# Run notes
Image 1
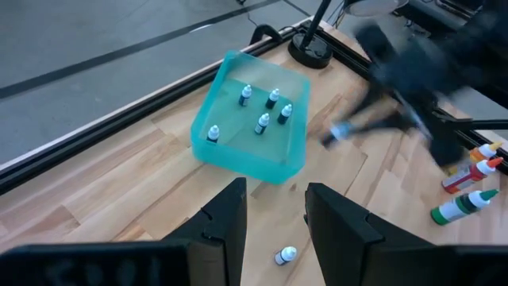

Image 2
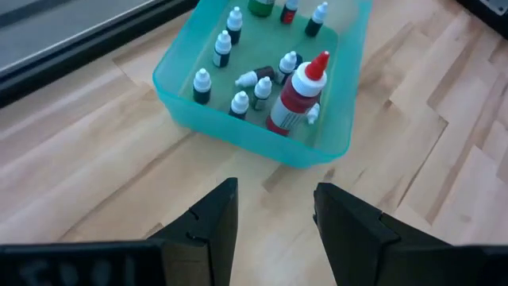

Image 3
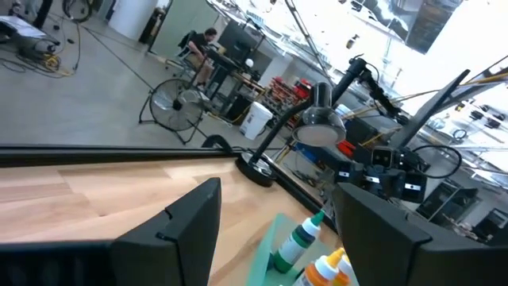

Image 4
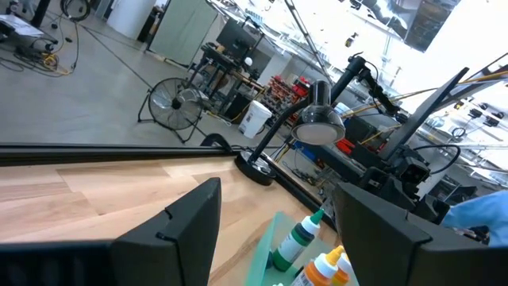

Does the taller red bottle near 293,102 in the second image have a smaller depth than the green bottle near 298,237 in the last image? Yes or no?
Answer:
yes
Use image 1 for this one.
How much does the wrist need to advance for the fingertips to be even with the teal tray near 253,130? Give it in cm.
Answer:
34.4 cm
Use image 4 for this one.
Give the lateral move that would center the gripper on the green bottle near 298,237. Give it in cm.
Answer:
right by 5.2 cm
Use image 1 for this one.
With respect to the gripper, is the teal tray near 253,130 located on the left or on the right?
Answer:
left
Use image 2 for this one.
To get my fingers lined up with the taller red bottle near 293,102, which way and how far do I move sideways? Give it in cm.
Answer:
right by 2.3 cm
